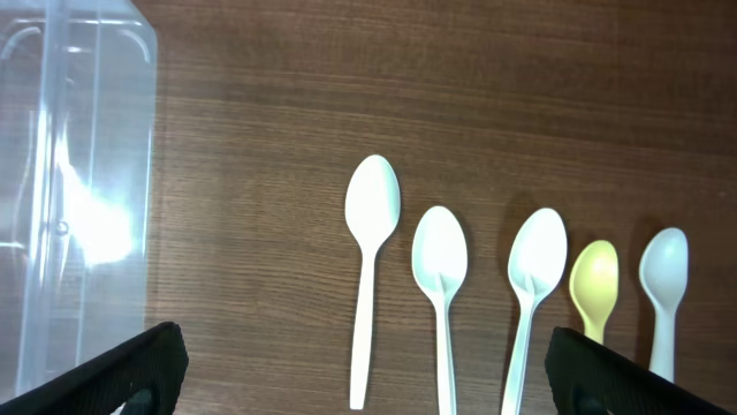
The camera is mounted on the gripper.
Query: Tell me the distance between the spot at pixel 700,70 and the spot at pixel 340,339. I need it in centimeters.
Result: 33
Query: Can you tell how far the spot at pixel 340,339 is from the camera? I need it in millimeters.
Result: 249
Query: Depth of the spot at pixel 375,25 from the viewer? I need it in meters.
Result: 0.27
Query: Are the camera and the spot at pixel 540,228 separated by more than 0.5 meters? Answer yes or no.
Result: no
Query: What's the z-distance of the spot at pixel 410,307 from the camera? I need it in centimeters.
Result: 25
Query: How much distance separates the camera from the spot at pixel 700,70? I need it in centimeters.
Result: 27
